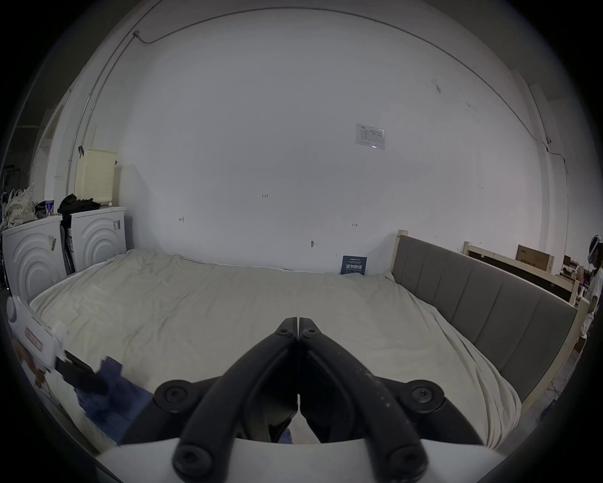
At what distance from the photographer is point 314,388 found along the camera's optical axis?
0.069 meters

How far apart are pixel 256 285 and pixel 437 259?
2.915ft

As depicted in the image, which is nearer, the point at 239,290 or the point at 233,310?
the point at 233,310

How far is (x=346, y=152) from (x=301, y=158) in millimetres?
304

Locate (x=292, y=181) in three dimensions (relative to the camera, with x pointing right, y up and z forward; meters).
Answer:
(-0.057, 0.387, 1.096)

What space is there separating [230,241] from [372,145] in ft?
3.851

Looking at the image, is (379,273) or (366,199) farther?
(379,273)

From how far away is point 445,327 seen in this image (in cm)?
48.3

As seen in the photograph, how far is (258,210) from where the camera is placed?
1.126 metres

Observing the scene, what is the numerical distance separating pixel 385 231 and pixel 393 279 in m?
0.337

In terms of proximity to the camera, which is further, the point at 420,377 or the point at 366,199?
the point at 366,199

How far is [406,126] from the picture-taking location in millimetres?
1016

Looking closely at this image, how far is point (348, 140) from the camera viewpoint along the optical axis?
104.7 centimetres

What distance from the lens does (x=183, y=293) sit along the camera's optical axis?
642 millimetres

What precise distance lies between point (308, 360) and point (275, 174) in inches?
44.80

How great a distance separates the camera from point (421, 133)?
102.2cm

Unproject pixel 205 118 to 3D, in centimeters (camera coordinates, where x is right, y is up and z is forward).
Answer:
(-71.2, 91.1, 98.4)

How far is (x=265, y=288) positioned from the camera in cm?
83.3

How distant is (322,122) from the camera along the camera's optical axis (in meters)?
1.020

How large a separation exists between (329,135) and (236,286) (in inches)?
42.25

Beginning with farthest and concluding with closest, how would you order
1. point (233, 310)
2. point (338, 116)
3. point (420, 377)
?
point (338, 116) → point (233, 310) → point (420, 377)

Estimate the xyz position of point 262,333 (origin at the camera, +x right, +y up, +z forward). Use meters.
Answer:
(-0.125, -0.291, 0.510)

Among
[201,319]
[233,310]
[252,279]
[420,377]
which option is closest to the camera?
[420,377]
